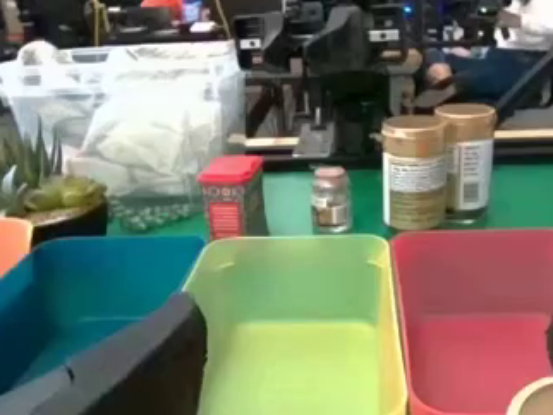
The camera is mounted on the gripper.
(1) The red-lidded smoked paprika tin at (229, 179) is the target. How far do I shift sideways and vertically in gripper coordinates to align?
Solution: 3.8 inches to the left; 3.0 inches down
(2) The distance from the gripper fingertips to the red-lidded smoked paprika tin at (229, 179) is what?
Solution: 15.9 inches
